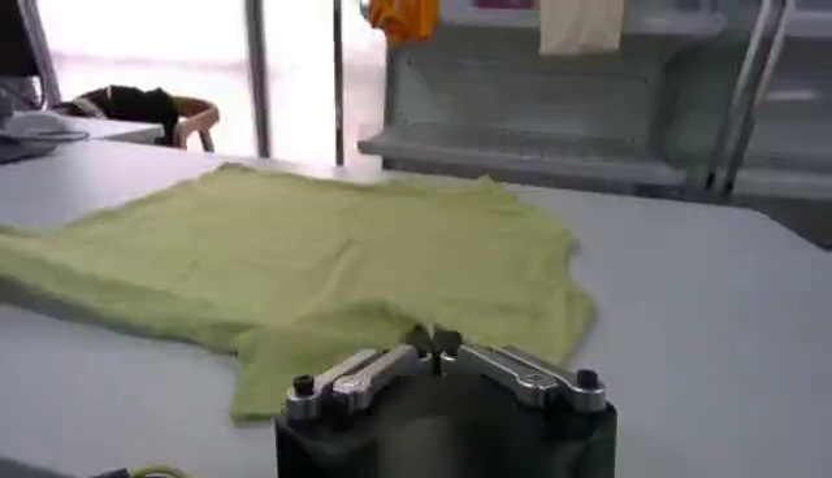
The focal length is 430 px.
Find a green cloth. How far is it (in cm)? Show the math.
Position in the image: (278, 268)
Edges: (92, 320), (567, 230)
Size in pixels = sqrt((567 - 92)^2 + (320 - 230)^2) = 483 px
True size: about 44.5 cm
Distance = focal length * true size / size in pixels = 430 * 44.5 / 483 = 39.6 cm
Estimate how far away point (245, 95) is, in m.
1.989
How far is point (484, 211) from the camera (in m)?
0.551
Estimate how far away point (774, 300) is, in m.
0.374
